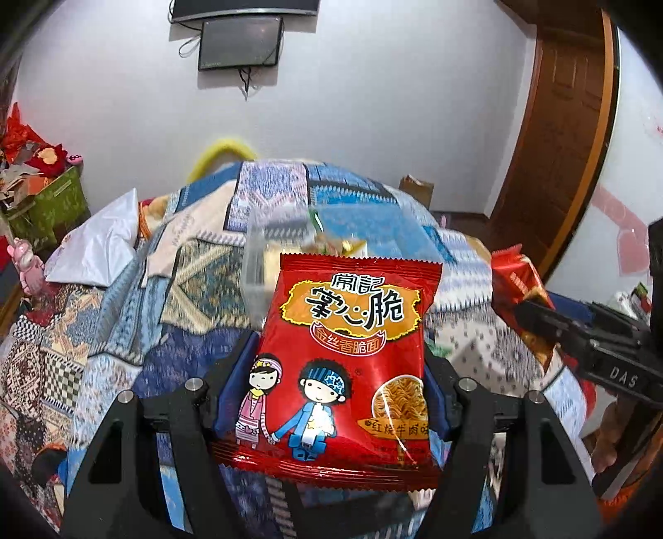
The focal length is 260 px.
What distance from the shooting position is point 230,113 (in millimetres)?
1064

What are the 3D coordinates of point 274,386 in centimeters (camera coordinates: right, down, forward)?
(-2.1, 4.3, 8.4)

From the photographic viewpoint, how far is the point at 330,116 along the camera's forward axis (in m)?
1.226

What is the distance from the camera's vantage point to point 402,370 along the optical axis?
0.287ft

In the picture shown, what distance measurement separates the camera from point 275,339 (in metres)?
0.099

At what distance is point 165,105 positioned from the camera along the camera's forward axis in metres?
0.902

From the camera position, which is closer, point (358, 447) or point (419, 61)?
point (358, 447)

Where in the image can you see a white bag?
[104, 244]

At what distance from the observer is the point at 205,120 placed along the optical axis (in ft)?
3.418

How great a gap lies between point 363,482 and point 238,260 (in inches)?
14.88

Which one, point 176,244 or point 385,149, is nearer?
point 176,244

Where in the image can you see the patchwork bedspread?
(104, 331)

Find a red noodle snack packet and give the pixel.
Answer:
(348, 344)

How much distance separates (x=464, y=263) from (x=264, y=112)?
1.210 meters

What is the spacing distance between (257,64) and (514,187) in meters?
2.028

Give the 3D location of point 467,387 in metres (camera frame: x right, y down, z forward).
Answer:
(0.048, 0.043, 0.075)

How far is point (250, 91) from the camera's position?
1021 millimetres

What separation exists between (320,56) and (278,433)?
1.460 metres

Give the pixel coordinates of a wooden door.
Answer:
(555, 137)

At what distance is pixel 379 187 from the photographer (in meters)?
0.665

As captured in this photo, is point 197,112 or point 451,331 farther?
point 197,112
